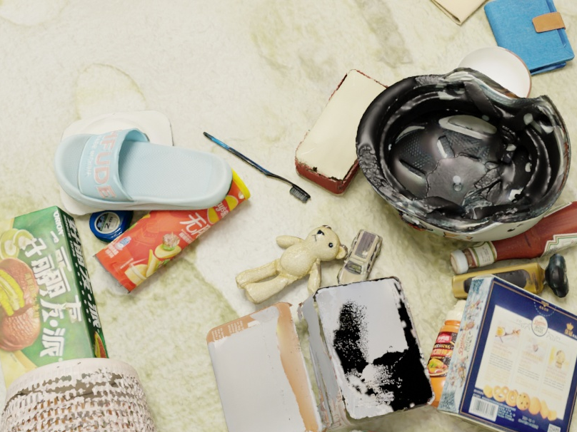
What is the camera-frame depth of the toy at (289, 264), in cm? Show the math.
Edges: (252, 303), (331, 228)
Physical size across the line of sight ≈ 14.9 cm
Apparent size = √((331 - 252)² + (303 - 228)²) = 109 px
Focal length ≈ 660 px
Distance from the camera = focal length · physical size / apparent size = 660 · 14.9 / 109 = 90.2 cm
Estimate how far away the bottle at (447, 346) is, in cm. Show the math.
Edges: (460, 299), (431, 405)
Physical size across the line of sight ≈ 14.7 cm
Apparent size = √((460 - 431)² + (405 - 299)²) = 110 px
Distance from the camera = focal length · physical size / apparent size = 660 · 14.7 / 110 = 88.2 cm
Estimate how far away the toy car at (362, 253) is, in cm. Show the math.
Edges: (367, 230), (343, 284)
Physical size across the line of sight ≈ 8.3 cm
Apparent size = √((367 - 343)² + (284 - 230)²) = 59 px
Distance from the camera = focal length · physical size / apparent size = 660 · 8.3 / 59 = 92.8 cm
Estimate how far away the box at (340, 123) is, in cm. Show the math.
Edges: (375, 79), (314, 183)
Physical size across the line of sight ≈ 17.3 cm
Apparent size = √((375 - 314)² + (183 - 79)²) = 121 px
Distance from the camera = focal length · physical size / apparent size = 660 · 17.3 / 121 = 94.4 cm
